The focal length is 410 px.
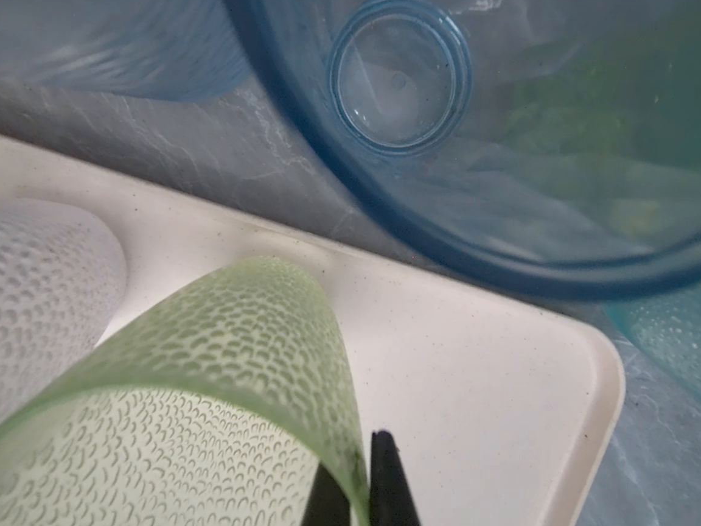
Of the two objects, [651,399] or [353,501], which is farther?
[651,399]

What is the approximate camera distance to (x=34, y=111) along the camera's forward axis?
0.16m

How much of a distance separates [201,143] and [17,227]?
71 mm

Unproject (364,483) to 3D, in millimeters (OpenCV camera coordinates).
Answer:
(3, 38, 81)

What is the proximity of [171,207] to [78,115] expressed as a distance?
1.92 inches

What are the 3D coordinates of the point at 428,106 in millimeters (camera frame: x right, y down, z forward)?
(34, -64, 172)

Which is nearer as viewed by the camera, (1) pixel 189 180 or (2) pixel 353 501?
(2) pixel 353 501

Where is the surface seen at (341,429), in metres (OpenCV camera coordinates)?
(-0.002, 0.030, 0.085)

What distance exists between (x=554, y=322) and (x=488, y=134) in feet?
0.29

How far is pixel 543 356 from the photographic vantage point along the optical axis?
20.0 cm

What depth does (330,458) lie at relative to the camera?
0.08 meters

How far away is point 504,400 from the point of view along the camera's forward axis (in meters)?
0.20

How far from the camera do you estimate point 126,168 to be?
17.0 cm

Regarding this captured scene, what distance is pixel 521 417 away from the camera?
207 mm

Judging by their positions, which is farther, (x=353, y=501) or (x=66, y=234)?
(x=66, y=234)

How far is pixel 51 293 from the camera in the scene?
0.12 metres

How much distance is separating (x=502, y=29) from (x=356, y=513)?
0.573 ft

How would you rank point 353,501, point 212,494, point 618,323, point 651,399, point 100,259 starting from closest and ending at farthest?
point 353,501 < point 212,494 < point 100,259 < point 618,323 < point 651,399

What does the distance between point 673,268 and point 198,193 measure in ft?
0.55

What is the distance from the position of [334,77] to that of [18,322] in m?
0.13

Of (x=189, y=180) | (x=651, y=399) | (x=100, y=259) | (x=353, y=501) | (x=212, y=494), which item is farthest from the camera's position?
(x=651, y=399)

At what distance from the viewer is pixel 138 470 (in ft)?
0.38

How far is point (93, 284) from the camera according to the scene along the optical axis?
0.14 metres
